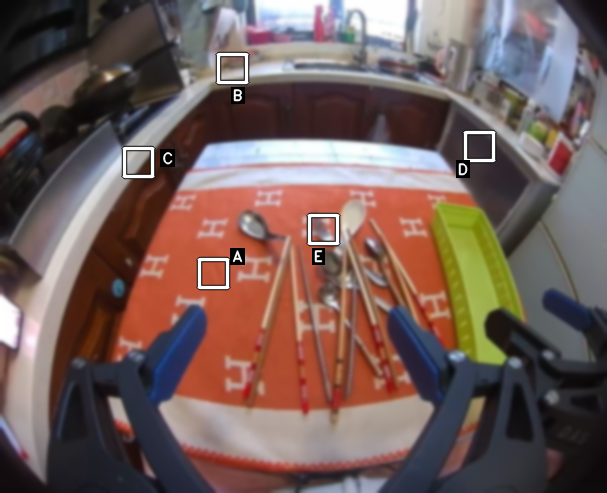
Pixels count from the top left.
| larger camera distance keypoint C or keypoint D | Keypoint D. |
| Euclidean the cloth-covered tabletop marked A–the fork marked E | 7.2 inches. |
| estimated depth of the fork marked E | 14.5 inches. |
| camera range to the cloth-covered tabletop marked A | 12.9 inches. |
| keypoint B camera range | 37.8 inches. |
